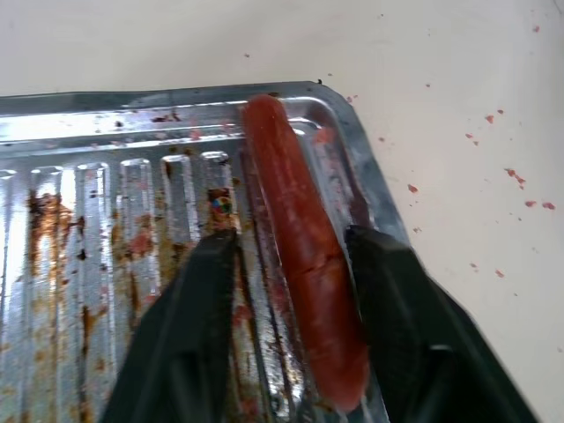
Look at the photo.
How far off is the surface at 258,373 from whoever took this picture? No need to be exact. -> 96 mm
How far does the camera sit from the surface at 163,157? No need to be exact. -> 120 mm
From the camera, how far is the surface at 289,97? No need to be exact. -> 128 mm
Give the depth of the surface at 327,200 relative to the camera. No need to be exact. -> 120 mm
Taking 50 mm as the threshold, is the surface at 280,345 beyond it from the camera? Yes or no? -> yes
